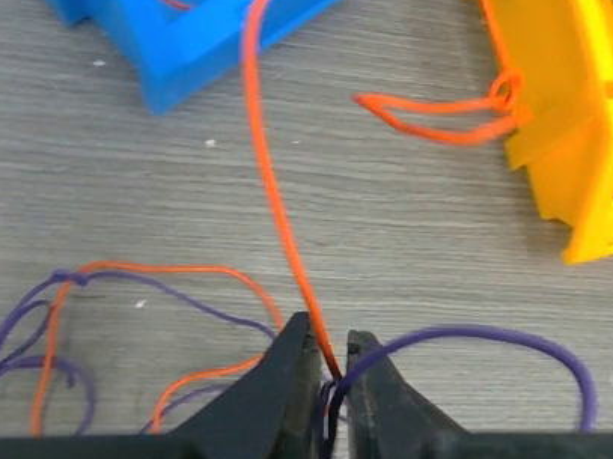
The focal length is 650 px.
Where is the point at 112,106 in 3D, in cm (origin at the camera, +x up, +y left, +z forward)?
(5.0, 7.9, 27.4)

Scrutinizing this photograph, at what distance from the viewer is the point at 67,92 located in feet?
0.892

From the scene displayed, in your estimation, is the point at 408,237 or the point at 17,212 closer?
the point at 17,212

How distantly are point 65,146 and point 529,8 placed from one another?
0.201m

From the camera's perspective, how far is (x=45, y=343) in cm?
24.7

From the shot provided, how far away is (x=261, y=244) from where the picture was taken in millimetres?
272

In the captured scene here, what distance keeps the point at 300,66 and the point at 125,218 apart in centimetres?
10.2

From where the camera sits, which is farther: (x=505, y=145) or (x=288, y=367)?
(x=505, y=145)

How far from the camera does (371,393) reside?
3.82 inches

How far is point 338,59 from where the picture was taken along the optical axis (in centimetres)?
30.0

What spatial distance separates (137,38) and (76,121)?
0.073 m

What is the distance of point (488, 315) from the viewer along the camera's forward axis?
284mm

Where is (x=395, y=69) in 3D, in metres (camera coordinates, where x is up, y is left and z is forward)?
(0.074, -0.042, 0.304)

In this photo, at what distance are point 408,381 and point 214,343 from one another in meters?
0.083

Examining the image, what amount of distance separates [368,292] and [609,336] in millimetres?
119

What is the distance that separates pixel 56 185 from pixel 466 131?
0.591 feet

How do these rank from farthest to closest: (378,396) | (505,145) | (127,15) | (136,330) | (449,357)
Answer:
1. (505,145)
2. (449,357)
3. (136,330)
4. (127,15)
5. (378,396)

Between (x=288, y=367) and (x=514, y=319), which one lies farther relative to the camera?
(x=514, y=319)

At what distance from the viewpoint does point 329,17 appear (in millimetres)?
304

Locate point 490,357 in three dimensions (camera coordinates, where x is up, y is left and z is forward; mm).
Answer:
(-56, -81, 280)

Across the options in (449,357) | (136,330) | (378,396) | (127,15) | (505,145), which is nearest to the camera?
(378,396)

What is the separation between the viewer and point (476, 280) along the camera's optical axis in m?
0.287

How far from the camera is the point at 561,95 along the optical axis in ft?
0.866
